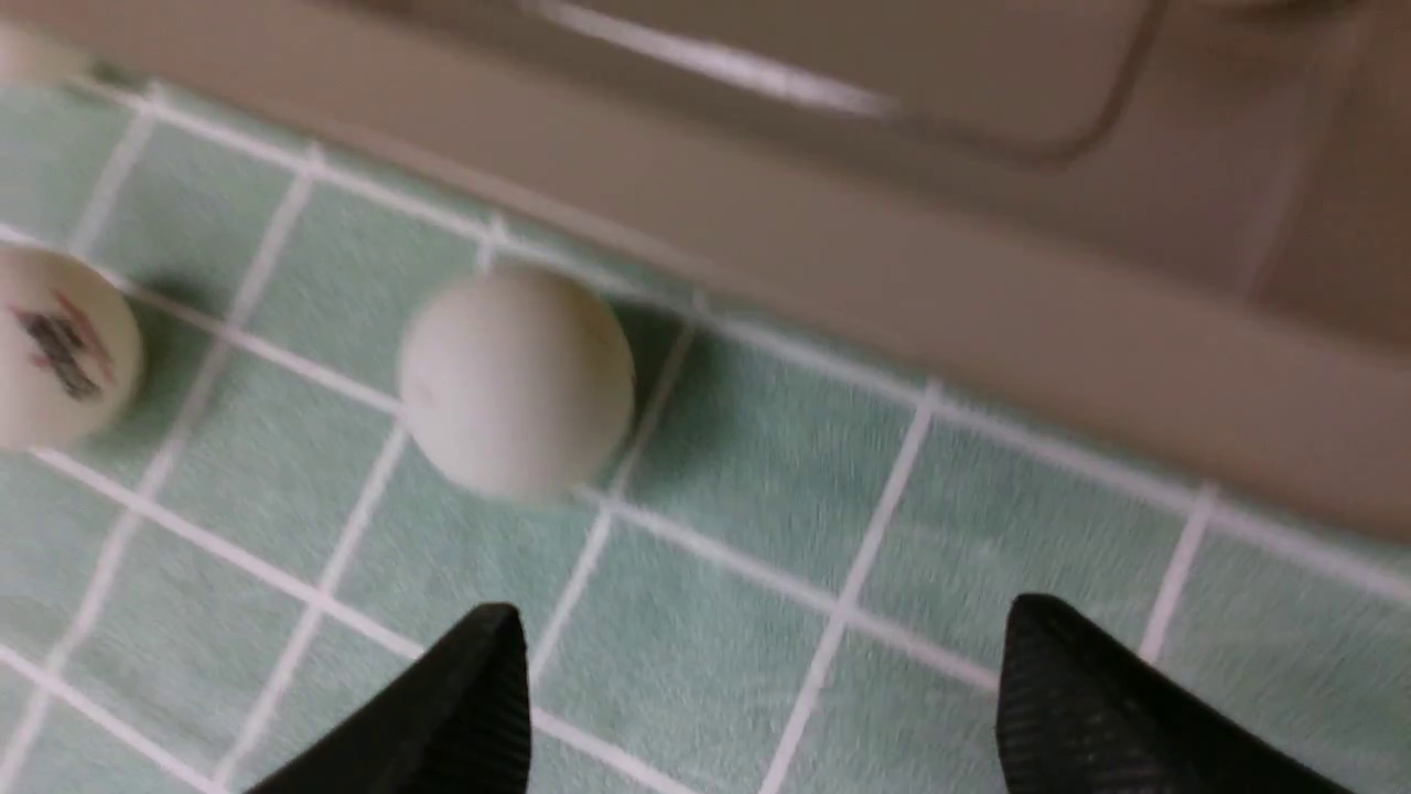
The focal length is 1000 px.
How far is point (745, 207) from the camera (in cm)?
9.9
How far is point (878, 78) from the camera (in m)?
0.193
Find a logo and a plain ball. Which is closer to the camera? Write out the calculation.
Logo: at (61, 332), depth ≈ 19.0 cm
Plain ball: at (516, 354), depth ≈ 16.4 cm
Compare the depths: 16.4 < 19.0
Closer: plain ball
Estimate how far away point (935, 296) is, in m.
0.093
